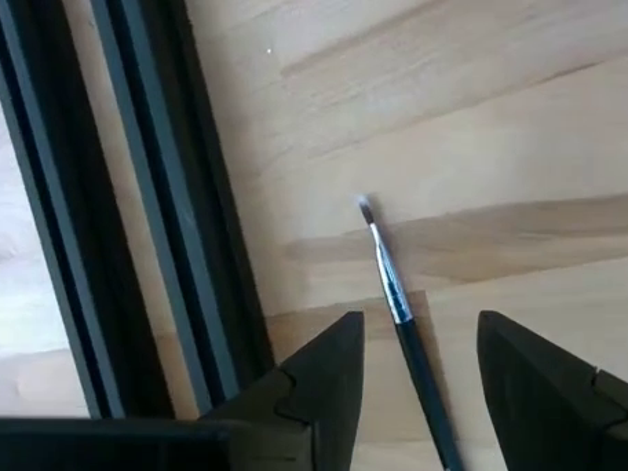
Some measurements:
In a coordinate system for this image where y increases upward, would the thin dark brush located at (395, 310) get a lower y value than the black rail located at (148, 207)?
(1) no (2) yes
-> (2) yes
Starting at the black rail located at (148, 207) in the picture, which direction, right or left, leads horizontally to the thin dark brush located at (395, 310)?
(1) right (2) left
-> (1) right
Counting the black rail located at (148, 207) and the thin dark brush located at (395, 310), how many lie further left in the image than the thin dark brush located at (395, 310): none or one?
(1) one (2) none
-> (1) one
